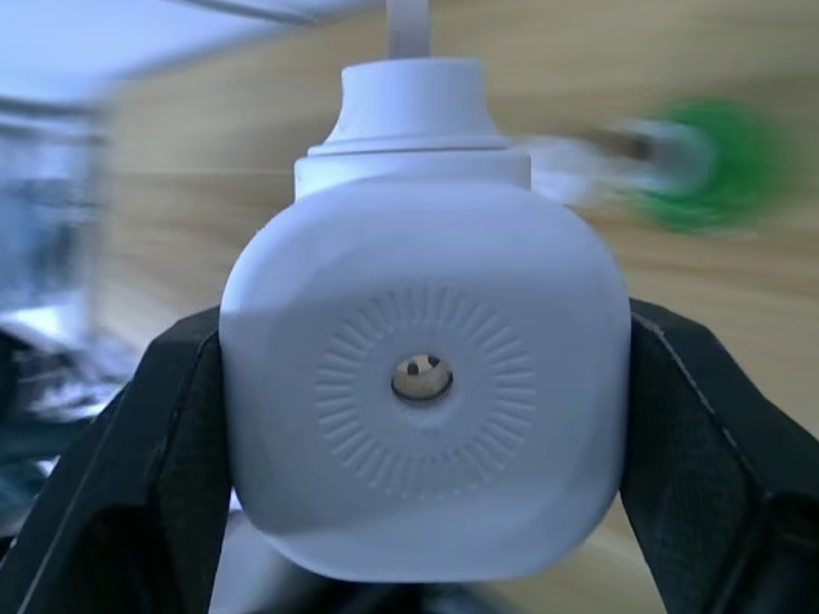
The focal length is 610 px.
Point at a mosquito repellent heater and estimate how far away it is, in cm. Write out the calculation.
Location: (425, 376)
Endpoints: (233, 270), (618, 270)
Apparent size = 618 - 233 = 385 px
True size ≈ 5.2 cm
Depth = focal length * true size / apparent size = 610 * 5.2 / 385 = 8.2 cm
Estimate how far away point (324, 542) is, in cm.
8.3
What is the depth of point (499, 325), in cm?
7.8
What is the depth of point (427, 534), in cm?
8.3
